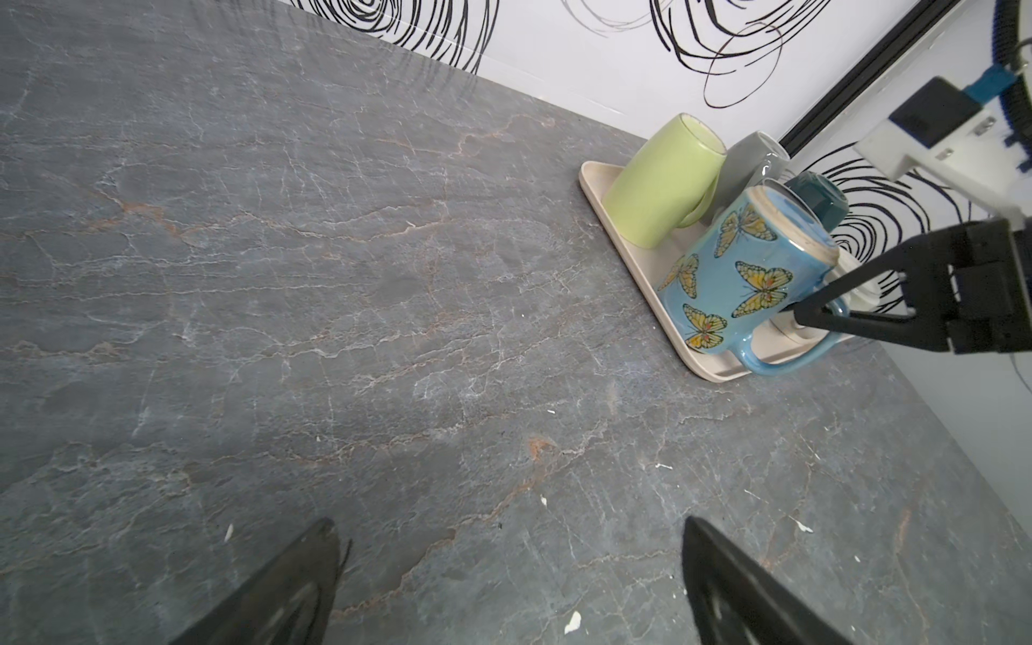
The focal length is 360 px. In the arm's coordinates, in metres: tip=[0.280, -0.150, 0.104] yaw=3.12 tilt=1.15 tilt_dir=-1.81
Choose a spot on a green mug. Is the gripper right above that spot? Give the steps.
Green mug: pixel (659, 178)
Going straight down, the gripper lands at: (422, 564)
Error right in the image ≈ 0.169 m
Error up in the image ≈ 0.294 m
Image right, in the arm's axes = (cos(yaw), sin(yaw)) = (cos(3.12), sin(3.12)) = (-1.000, 0.022)
Image up, in the arm's axes = (-sin(yaw), cos(yaw)) = (-0.022, -1.000)
Move = error right × image right + error up × image up = 0.169 × (-1.000, 0.022) + 0.294 × (-0.022, -1.000) = (-0.175, -0.290) m
New position = tip + move = (0.280, -0.150) + (-0.175, -0.290) = (0.105, -0.440) m
Distance to move = √((-0.175)² + (-0.290)²) = 0.339 m
Lined up (within 0.02 m)? 0.339 ≥ 0.02, so no
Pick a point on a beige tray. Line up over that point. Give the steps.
Beige tray: pixel (593, 178)
Going straight down, the gripper lands at: (422, 564)
Error right in the image ≈ 0.143 m
Error up in the image ≈ 0.359 m
Image right, in the arm's axes = (cos(yaw), sin(yaw)) = (cos(3.12), sin(3.12)) = (-1.000, 0.022)
Image up, in the arm's axes = (-sin(yaw), cos(yaw)) = (-0.022, -1.000)
Move = error right × image right + error up × image up = 0.143 × (-1.000, 0.022) + 0.359 × (-0.022, -1.000) = (-0.151, -0.356) m
New position = tip + move = (0.280, -0.150) + (-0.151, -0.356) = (0.129, -0.506) m
Distance to move = √((-0.151)² + (-0.356)²) = 0.387 m
Lined up already (within 0.02 m)? 0.387 ≥ 0.02, so no
